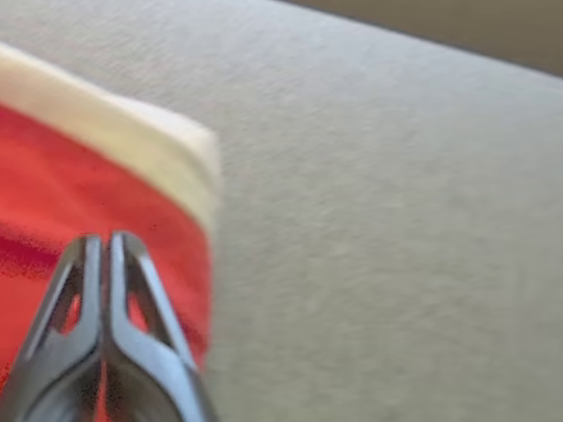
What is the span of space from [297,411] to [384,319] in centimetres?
4.4

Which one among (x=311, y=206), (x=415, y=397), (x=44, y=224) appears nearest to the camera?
(x=44, y=224)

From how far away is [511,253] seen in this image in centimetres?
24.9

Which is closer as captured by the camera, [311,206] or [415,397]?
[415,397]

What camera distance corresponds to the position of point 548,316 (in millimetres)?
234

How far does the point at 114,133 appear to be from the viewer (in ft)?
0.571

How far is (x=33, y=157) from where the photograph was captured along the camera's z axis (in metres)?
0.170

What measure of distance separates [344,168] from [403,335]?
0.226ft

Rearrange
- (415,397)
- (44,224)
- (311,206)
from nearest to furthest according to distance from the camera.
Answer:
(44,224) < (415,397) < (311,206)

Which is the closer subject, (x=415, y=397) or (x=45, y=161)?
(x=45, y=161)

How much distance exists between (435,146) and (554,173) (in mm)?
45

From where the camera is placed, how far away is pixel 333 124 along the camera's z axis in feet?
0.892

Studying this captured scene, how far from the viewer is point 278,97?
0.274m

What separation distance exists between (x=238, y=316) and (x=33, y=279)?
0.066 metres

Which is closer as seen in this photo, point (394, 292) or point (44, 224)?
point (44, 224)

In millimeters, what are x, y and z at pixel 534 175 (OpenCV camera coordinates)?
(93, -15, 281)

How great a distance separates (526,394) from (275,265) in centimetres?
7.7

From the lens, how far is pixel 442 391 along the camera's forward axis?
0.205m

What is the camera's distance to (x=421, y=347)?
8.36 inches

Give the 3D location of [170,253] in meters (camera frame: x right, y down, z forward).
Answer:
(-0.029, 0.012, 0.174)

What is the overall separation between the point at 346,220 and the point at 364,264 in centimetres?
1.8

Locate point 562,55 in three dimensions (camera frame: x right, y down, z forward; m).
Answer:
(0.191, -0.110, 0.508)

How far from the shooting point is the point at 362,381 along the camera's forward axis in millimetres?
199
